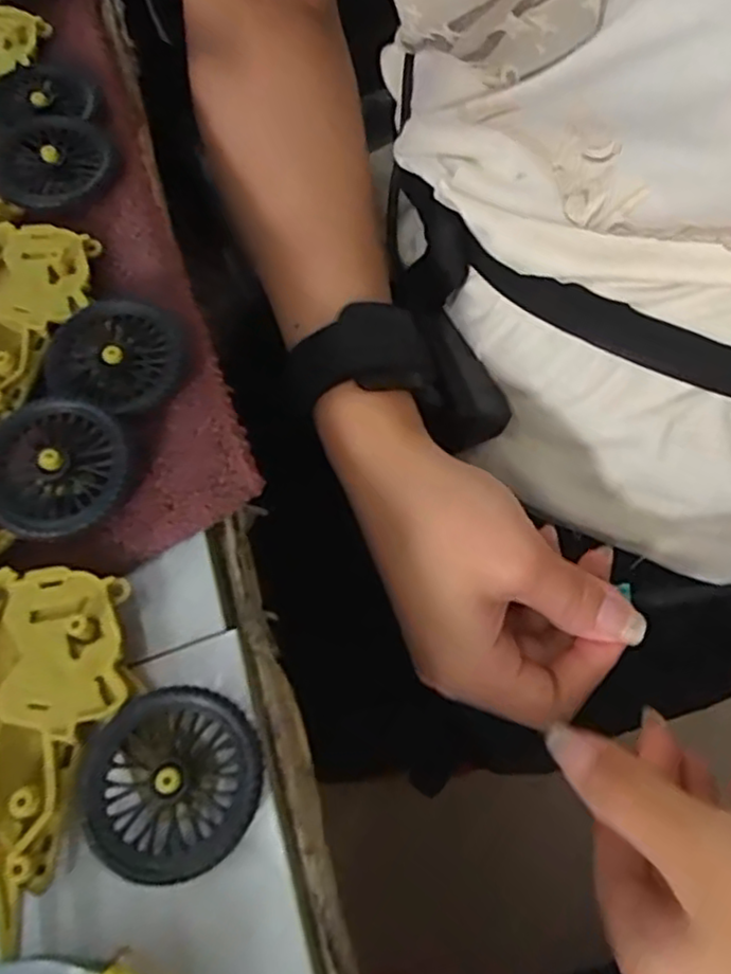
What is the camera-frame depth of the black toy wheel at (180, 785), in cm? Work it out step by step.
Edge pixels: (169, 686), (169, 886)
Actual span parallel to the image plane ~ 4.5 cm
Span in the image = 886 - 686 = 200 px
Focal length ~ 730 px
Distance from the camera = focal length * actual span / span in the image = 730 * 4.5 / 200 = 16.4 cm
